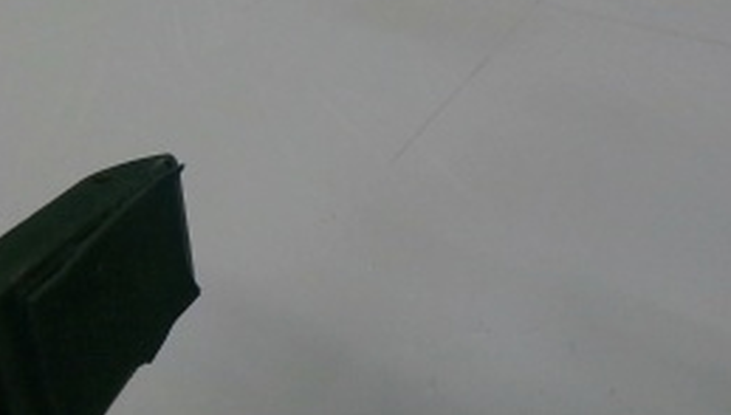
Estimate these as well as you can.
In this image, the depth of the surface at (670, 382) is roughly 13.8 centimetres.
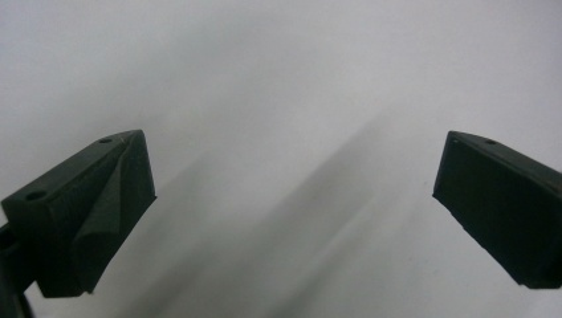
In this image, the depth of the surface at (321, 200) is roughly 12.0 centimetres.
